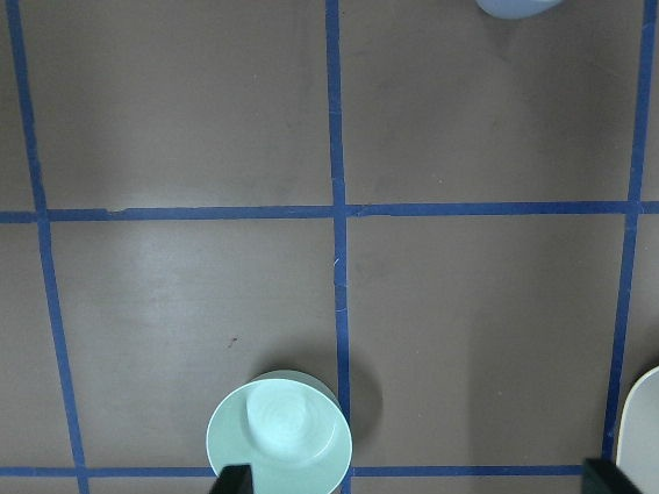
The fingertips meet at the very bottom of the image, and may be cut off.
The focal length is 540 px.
Would you say the mint-green bowl at (279, 442) is left or right of the gripper?
Left.
How far ahead of the fingertips, along the approach axis, is the mint-green bowl at (279, 442) in m?
~0.323 metres.
